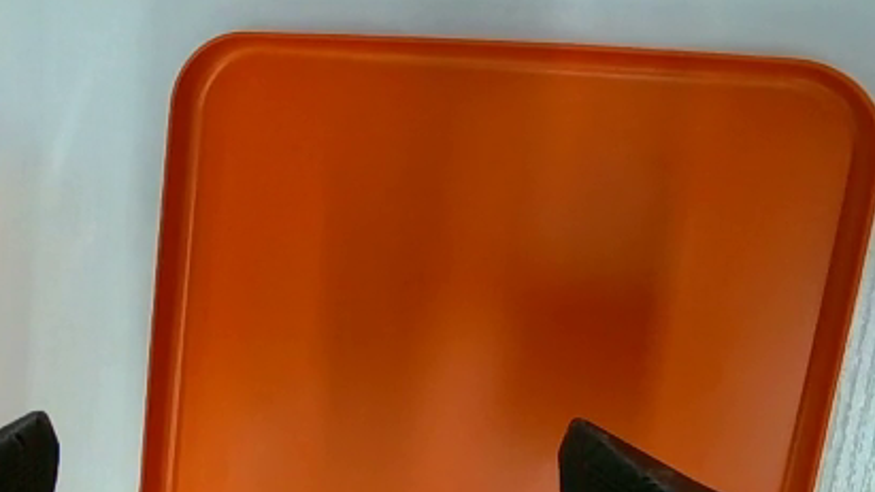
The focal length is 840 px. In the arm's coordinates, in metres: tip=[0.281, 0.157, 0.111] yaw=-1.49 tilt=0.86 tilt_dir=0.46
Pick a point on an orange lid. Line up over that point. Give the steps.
Orange lid: pixel (441, 250)
Spot straight below the gripper: (443, 374)
Gap right in the picture ≈ -0.001 m
Gap up in the picture ≈ 0.034 m
Picture right, in the arm's axes = (cos(yaw), sin(yaw)) = (cos(-1.49), sin(-1.49)) = (0.081, -0.997)
Picture up, in the arm's axes = (-sin(yaw), cos(yaw)) = (0.997, 0.081)
Move = gap right × picture right + gap up × picture up = -0.001 × (0.081, -0.997) + 0.034 × (0.997, 0.081) = (0.034, 0.004) m
New position = tip + move = (0.281, 0.157) + (0.034, 0.004) = (0.315, 0.161) m
Length of the move = √(0.034² + 0.004²) = 0.034 m
Lined up before the move (within 0.02 m)? 0.034 ≥ 0.02, so no
